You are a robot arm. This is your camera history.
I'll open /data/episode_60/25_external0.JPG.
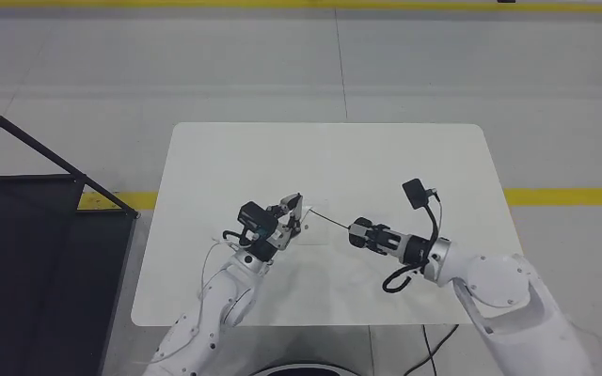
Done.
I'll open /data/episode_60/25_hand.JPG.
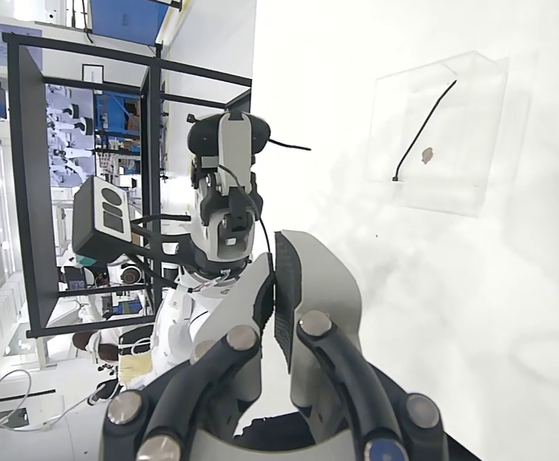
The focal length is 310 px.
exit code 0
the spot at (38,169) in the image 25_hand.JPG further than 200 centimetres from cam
no

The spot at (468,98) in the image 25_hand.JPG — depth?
24.5 centimetres

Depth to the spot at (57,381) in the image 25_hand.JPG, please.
335.2 centimetres

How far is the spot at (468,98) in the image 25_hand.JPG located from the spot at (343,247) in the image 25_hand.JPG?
21.1 centimetres

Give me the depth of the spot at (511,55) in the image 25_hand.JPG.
21.5 centimetres

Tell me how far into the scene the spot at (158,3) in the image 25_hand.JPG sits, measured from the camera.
376.0 centimetres

